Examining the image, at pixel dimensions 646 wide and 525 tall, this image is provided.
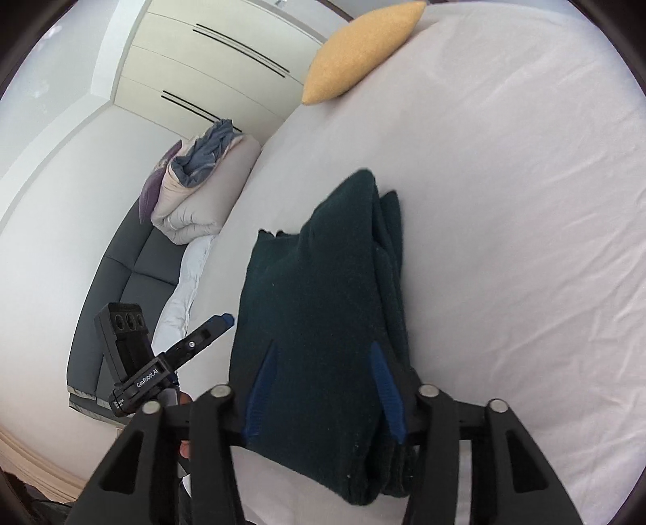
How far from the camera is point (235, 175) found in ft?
3.764

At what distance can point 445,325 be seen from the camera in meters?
0.169

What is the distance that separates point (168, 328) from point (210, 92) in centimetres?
187.5

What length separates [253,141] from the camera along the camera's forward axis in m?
1.245

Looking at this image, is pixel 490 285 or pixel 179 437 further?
pixel 490 285

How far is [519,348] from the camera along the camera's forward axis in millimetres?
119

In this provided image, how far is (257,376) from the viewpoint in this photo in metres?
0.089

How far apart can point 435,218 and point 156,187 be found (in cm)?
130.5

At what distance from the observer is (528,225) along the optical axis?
138 millimetres

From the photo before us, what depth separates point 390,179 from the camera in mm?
290

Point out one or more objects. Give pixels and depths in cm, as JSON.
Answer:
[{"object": "grey sofa", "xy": [117, 291], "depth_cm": 113.0}, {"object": "bundled duvet", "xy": [198, 194], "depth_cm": 105.4}]

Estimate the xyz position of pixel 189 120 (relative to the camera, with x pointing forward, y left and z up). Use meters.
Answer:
(1.707, 1.230, 1.466)

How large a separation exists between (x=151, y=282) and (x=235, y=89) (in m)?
1.607

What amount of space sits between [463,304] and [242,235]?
2.302 feet

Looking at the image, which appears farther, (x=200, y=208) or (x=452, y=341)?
(x=200, y=208)

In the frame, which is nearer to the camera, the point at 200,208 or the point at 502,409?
the point at 502,409

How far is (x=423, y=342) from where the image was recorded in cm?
17.7

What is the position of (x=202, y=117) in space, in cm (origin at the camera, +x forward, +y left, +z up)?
(169.9, 108.1, 145.8)
